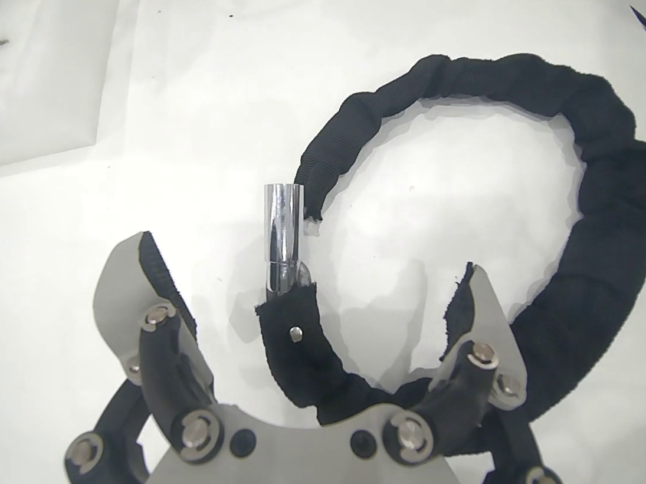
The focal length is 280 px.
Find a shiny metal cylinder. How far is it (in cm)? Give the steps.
Pixel: (281, 237)
Edge pixels: (284, 184), (284, 293)
Apparent span = 293 − 184 = 109 px
True span ≈ 5.0 cm
Depth = focal length × true span / apparent span = 280 × 5.0 / 109 = 12.8 cm
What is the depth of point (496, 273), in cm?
14.7
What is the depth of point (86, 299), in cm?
16.9
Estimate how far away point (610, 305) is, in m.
0.117
